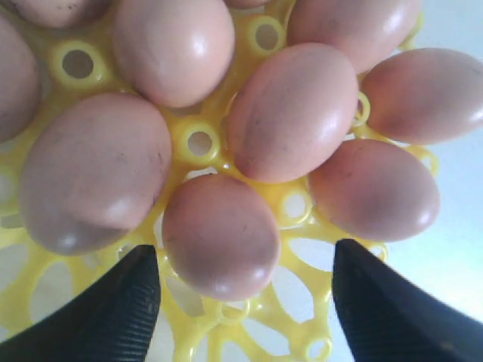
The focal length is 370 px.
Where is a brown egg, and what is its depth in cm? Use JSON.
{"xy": [220, 230], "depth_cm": 11.9}
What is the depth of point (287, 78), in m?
0.123
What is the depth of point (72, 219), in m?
0.107
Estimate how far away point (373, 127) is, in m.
0.174
